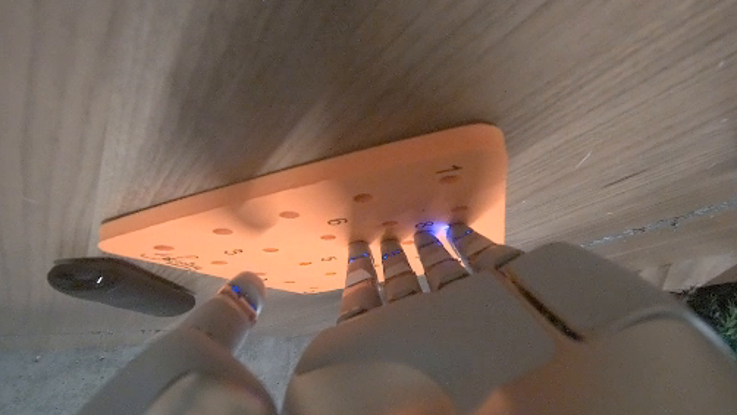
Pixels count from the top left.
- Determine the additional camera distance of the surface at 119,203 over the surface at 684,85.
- 3.8cm
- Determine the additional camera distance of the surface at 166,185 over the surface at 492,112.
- 2.4cm
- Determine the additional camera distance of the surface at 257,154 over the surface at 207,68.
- 2.6cm
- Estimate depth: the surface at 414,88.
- 8.1cm
